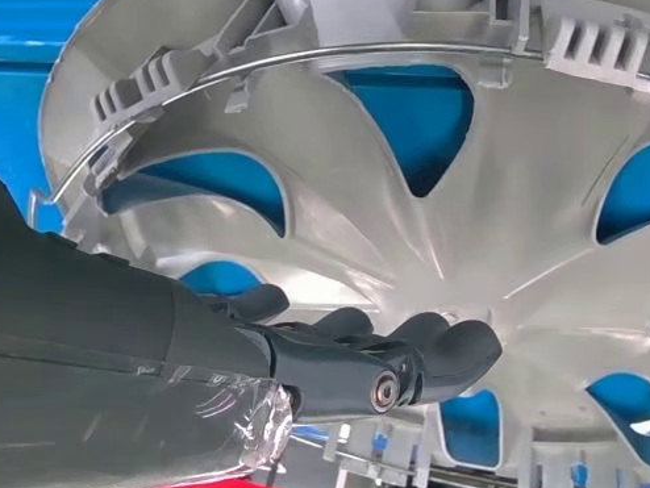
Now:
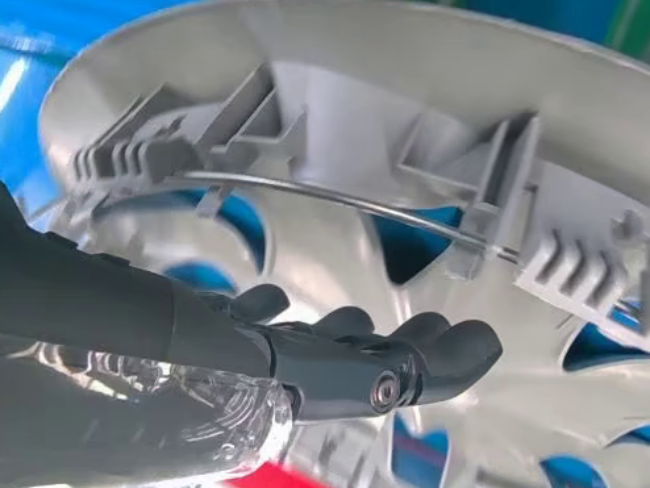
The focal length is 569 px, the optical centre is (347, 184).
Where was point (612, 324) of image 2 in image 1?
[645, 81]
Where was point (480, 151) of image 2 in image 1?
[480, 3]
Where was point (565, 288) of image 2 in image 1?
[593, 59]
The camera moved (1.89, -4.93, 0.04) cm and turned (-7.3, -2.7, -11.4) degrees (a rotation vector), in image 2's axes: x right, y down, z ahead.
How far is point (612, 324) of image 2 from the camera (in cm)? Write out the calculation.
In image 1: (645, 81)
Lens distortion: small
Without the rotation = (645, 81) rotated by (7.3, 2.7, 11.4) degrees = (711, 68)
Disparity in y = 68 − 324 = -256 px
Pixels from centre = 68 − 184 = -116 px
Depth = (focal length × move down − pixels from centre × move ahead) ÷ disparity = (569 × (-4.93) − (-116) × 0.04) ÷ (-256) = (-2805.17 − (-4.64)) ÷ (-256) = -2800.53 ÷ (-256) = 10.9 cm
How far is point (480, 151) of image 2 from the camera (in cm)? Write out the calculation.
In image 1: (480, 3)
Lens distortion: small
Without the rotation = (480, 3) rotated by (7.3, 2.7, 11.4) degrees = (559, -48)
Disparity in y = -48 − 151 = -199 px
Pixels from centre = -48 − 184 = -232 px
Depth = (focal length × move down − pixels from centre × move ahead) ÷ disparity = (569 × (-4.93) − (-232) × 0.04) ÷ (-199) = (-2805.17 − (-9.28)) ÷ (-199) = -2795.89 ÷ (-199) = 14.0 cm
